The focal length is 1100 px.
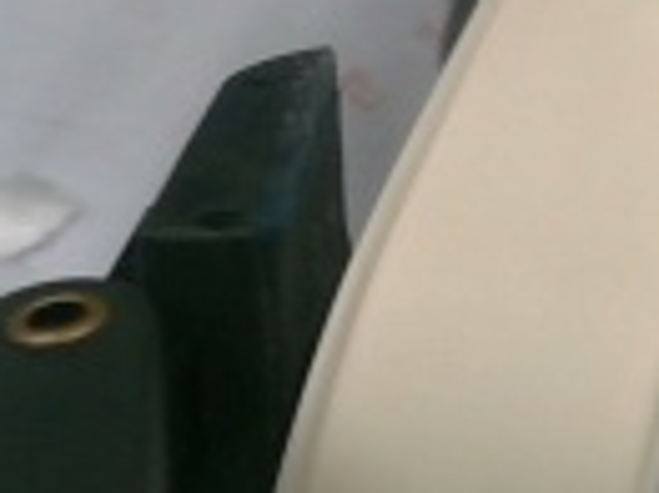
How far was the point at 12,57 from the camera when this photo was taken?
0.30 metres

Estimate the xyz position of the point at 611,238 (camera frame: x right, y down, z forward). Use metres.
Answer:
(0.022, -0.001, 0.083)

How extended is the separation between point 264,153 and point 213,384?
0.066 feet

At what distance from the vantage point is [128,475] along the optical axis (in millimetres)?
65

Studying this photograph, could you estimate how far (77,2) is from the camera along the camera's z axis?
31.3 centimetres

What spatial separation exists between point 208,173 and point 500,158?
24 mm

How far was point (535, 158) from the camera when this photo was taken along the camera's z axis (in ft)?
0.29

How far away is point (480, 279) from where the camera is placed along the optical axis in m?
0.08

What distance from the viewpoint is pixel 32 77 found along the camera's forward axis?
0.29 meters

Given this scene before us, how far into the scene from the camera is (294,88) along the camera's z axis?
105mm

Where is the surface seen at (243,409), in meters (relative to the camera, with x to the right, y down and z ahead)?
(-0.006, 0.012, 0.084)

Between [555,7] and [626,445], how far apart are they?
0.04 m

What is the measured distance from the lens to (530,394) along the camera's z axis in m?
0.08

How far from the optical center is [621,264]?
0.08 meters

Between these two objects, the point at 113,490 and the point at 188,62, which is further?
the point at 188,62

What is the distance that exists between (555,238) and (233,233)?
0.02 m

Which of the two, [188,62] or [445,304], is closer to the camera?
[445,304]

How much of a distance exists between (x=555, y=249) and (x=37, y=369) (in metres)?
0.04

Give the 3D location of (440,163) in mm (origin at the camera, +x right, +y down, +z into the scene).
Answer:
(9, -7, 88)

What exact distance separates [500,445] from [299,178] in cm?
2.7
